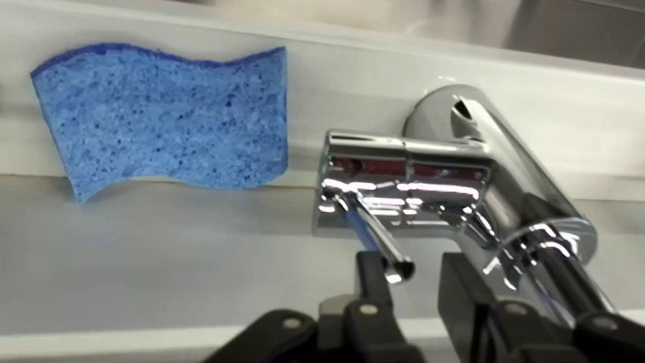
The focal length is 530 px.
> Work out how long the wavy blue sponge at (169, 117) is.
10.5cm
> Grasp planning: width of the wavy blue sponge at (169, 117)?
6.1cm
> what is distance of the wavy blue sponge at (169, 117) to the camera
24.3cm
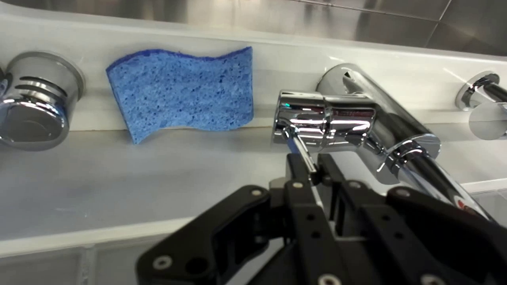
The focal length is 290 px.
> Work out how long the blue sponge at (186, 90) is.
10.4cm
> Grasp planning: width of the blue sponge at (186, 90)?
6.2cm
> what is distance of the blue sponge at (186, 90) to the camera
23.1cm
